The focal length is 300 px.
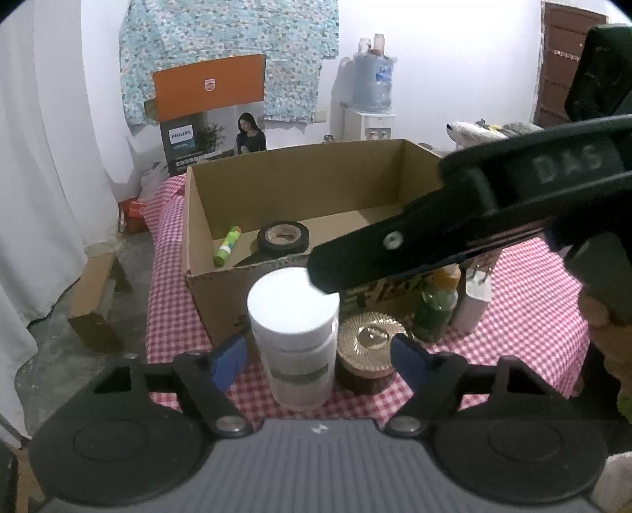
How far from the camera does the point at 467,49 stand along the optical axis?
5.490ft

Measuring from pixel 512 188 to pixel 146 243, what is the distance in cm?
140.7

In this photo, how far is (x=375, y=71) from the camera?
4.930 feet

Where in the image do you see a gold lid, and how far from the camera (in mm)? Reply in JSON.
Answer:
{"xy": [369, 355], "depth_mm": 197}

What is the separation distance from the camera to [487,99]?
2.012 m

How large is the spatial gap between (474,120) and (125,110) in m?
2.741

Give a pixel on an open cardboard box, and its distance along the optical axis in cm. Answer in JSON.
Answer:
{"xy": [300, 177], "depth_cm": 38.6}

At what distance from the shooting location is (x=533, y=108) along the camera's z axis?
2.155m

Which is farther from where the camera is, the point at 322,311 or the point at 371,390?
the point at 371,390

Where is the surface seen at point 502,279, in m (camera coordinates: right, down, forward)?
(0.227, 0.013, 0.317)

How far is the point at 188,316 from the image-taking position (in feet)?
0.879

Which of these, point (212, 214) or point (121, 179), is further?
point (121, 179)

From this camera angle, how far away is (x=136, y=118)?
1.450 metres

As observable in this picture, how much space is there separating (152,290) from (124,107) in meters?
1.841

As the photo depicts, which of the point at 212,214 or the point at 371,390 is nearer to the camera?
the point at 371,390

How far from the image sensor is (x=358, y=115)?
1.692 metres

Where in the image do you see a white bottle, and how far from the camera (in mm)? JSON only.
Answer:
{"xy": [472, 304], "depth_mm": 236}

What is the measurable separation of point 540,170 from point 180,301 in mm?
308

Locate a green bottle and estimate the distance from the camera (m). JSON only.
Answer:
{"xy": [437, 304], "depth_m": 0.221}

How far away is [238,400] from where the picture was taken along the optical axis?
20.3 centimetres

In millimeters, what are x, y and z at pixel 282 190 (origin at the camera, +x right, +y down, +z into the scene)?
(-49, -105, 386)
